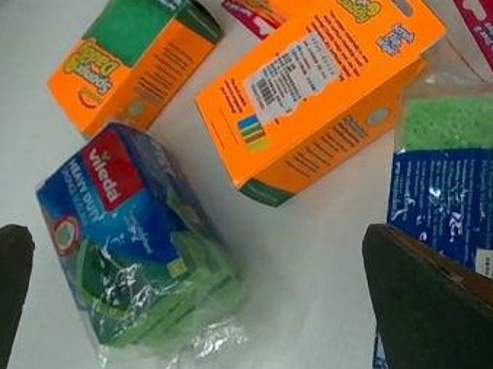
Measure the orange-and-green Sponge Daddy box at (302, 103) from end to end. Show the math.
True span: about 13.0 cm
Edge pixels: (226, 167), (423, 4)
Span in the image = sqrt((423 - 226)^2 + (167 - 4)^2) = 256 px
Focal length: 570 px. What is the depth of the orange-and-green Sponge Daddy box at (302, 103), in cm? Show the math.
Distance = focal length * true span / span in the image = 570 * 13.0 / 256 = 28.9 cm
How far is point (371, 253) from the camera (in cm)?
14.6
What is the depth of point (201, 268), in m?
0.30
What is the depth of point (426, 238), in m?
0.23
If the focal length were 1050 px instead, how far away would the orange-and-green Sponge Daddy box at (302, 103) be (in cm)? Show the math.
Distance = focal length * true span / span in the image = 1050 * 13.0 / 256 = 53.3 cm
